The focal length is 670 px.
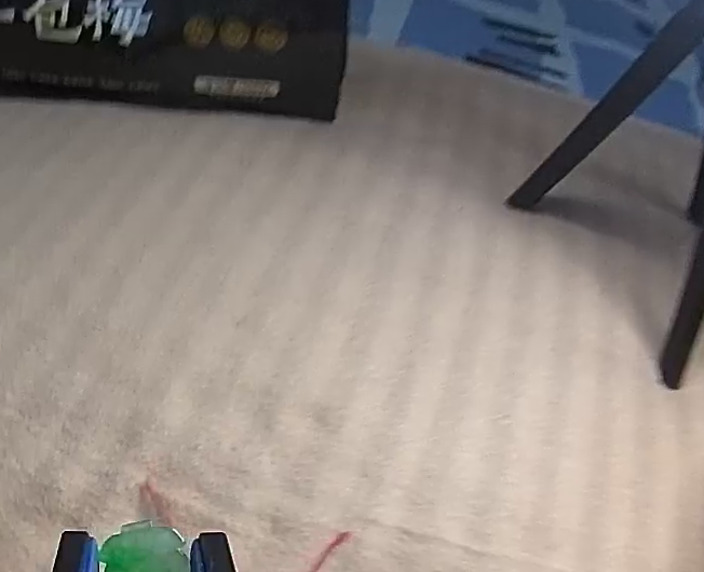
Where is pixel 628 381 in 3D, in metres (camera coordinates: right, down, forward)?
(0.125, 0.036, 0.275)

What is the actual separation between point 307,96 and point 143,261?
0.473ft

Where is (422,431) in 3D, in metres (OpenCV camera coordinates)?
(0.027, 0.052, 0.242)

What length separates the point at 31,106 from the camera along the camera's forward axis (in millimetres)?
367

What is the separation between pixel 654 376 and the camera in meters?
0.28

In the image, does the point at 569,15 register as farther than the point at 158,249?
Yes

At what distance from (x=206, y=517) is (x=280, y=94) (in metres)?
0.24

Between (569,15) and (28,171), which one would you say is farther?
(569,15)

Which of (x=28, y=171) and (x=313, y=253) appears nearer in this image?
(x=313, y=253)

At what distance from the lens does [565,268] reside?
1.042ft

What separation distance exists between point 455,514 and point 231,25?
0.872 ft

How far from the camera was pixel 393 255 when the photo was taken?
1.002 ft

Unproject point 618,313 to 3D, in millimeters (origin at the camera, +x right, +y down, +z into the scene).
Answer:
(130, 9, 302)

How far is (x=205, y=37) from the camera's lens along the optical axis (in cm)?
34.1

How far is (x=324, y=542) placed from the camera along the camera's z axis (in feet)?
0.68

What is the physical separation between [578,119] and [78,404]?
1.143 feet

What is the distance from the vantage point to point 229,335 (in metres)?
0.26

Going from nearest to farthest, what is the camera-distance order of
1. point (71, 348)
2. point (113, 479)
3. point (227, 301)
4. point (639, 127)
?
point (113, 479) → point (71, 348) → point (227, 301) → point (639, 127)

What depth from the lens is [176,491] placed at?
0.21m

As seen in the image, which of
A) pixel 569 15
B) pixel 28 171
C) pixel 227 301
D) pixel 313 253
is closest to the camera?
pixel 227 301

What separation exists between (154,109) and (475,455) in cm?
26.5

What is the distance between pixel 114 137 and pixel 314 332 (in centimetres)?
17.4

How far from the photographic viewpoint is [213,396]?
0.787 feet
